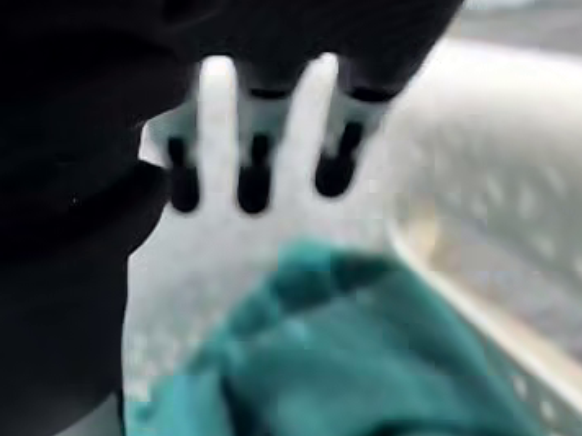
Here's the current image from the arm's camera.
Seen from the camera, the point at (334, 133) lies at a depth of 13.9 centimeters.
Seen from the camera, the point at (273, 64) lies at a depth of 9.2 centimeters.
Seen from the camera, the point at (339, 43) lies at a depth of 9.0 centimeters.
